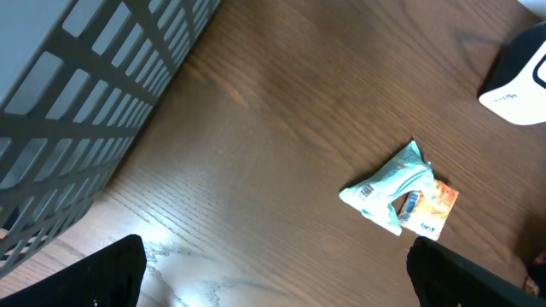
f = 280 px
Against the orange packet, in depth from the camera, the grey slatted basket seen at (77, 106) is closer.
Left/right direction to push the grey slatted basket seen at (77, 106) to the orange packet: right.
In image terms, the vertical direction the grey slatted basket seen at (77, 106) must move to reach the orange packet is down.
